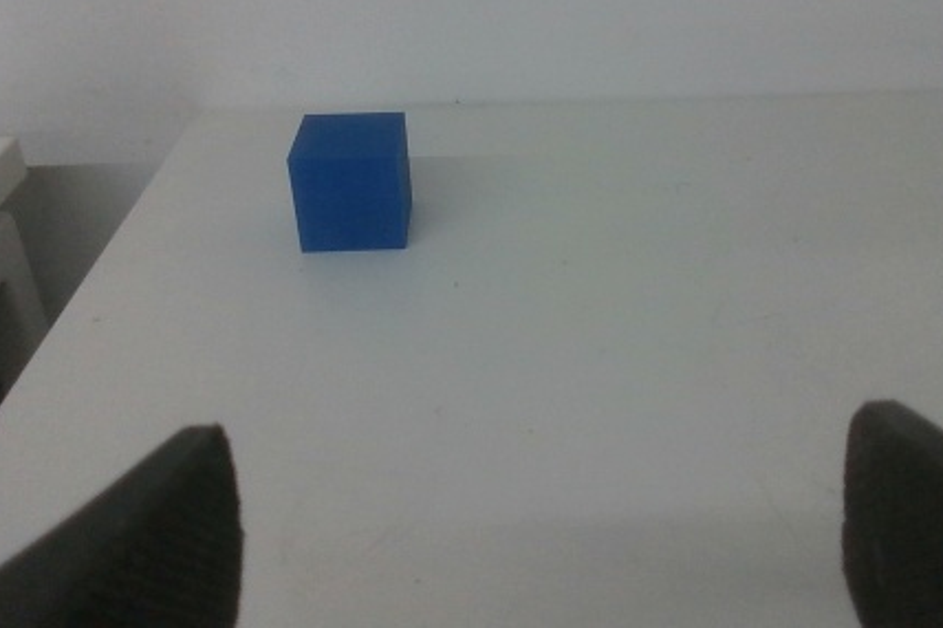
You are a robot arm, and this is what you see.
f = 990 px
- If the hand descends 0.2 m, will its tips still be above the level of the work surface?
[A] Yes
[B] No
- [B] No
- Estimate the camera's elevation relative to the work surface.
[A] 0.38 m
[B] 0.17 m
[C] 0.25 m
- [C] 0.25 m
